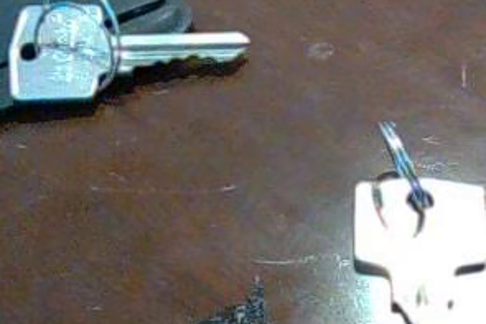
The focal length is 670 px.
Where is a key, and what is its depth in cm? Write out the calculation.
Position in the image: (74, 60)
Edges: (9, 52), (244, 52)
Apparent size = 244 - 9 = 235 px
True size ~ 5.4 cm
Depth = focal length * true size / apparent size = 670 * 5.4 / 235 = 15.4 cm
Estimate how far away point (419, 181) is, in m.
0.139
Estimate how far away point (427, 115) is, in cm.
15.1
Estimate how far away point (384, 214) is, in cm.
13.5
